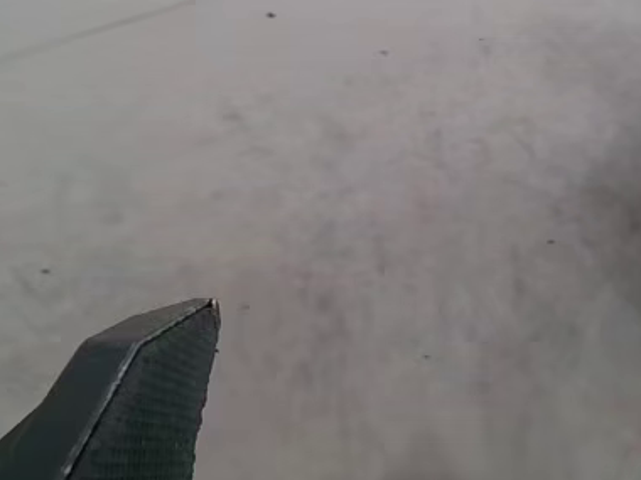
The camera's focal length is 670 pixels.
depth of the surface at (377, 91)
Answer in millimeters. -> Approximately 232 millimeters
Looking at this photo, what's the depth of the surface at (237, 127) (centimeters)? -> Approximately 22.2 centimeters
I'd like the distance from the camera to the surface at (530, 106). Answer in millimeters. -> Approximately 221 millimeters
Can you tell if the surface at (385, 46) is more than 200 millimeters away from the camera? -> Yes
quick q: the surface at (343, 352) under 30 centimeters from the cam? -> Yes
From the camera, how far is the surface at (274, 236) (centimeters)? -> Approximately 18.4 centimeters
